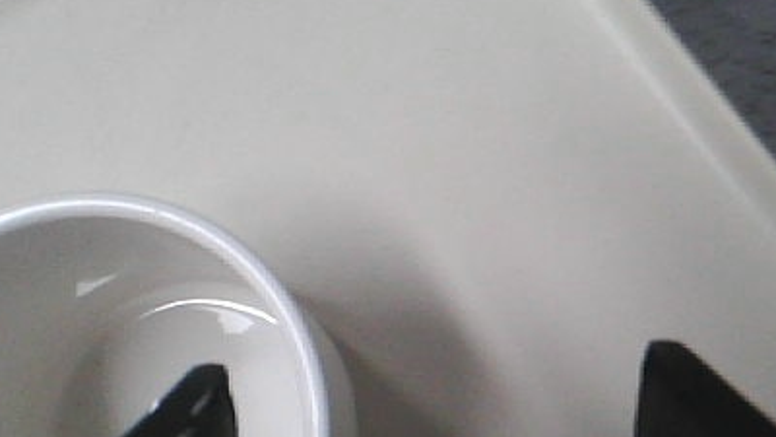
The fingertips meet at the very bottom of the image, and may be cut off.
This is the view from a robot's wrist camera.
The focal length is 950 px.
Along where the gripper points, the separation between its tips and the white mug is 8.4 centimetres.
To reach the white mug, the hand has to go left.
